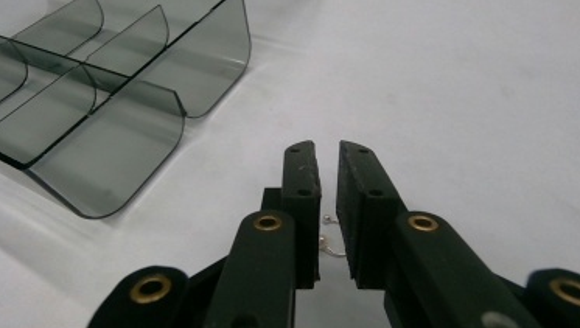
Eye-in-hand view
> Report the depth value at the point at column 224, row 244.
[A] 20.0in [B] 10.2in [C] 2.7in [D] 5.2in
D
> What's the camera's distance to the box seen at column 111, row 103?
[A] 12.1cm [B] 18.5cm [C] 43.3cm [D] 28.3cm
A
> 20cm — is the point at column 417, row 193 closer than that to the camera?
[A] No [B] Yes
B
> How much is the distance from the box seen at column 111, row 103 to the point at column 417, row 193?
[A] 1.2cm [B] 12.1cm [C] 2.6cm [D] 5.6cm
B
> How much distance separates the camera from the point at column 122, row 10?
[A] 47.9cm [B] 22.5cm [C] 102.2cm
B
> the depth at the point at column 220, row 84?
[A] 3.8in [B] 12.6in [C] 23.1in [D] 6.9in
D
